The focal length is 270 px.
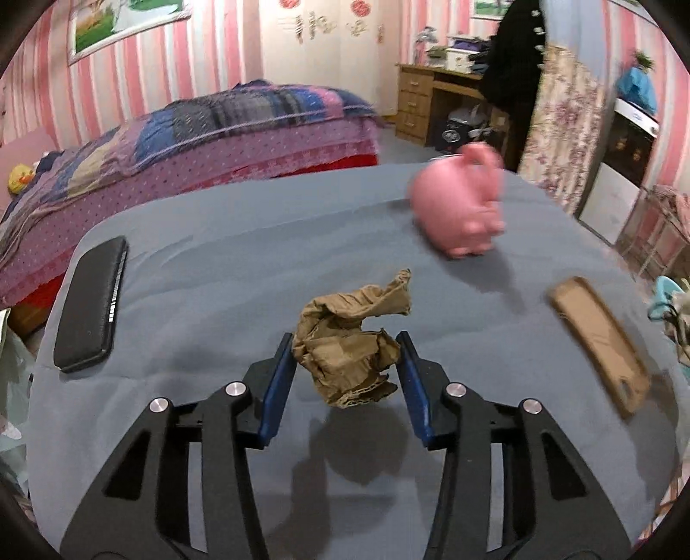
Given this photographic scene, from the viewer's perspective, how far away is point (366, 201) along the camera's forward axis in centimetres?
27.5

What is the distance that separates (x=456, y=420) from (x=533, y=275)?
0.702 ft

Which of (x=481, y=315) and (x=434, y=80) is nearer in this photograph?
(x=481, y=315)

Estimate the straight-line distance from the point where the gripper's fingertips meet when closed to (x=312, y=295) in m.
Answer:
0.067

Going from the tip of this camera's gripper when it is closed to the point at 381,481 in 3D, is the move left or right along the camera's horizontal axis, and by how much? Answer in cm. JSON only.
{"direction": "right", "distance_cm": 1.9}

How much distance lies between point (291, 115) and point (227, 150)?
0.276 metres

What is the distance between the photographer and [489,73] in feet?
3.816

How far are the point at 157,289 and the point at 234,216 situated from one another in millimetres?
111

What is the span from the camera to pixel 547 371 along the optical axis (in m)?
0.142

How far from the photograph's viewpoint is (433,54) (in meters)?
1.764

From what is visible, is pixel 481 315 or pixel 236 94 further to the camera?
pixel 236 94

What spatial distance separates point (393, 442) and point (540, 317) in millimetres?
157

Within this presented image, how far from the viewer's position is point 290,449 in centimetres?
11.7

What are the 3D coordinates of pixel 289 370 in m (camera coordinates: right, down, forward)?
(-0.021, 0.037, 0.095)

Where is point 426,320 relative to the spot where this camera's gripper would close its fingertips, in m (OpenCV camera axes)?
(0.057, -0.002, 0.048)

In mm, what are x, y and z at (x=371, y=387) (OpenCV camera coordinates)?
(11, 45, 100)

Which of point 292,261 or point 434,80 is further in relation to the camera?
point 434,80

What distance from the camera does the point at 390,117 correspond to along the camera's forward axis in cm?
264.3

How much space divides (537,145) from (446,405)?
3.907 ft

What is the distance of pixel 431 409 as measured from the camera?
2.68 inches

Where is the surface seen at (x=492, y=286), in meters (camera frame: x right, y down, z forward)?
(0.125, 0.010, 0.201)

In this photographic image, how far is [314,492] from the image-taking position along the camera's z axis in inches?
3.93

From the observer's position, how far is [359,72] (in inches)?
84.22

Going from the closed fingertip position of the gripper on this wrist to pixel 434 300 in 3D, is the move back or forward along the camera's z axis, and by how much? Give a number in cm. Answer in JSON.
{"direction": "forward", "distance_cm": 6.0}

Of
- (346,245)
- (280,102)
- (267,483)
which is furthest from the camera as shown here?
(280,102)

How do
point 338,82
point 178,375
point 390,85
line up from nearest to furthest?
point 178,375 < point 338,82 < point 390,85
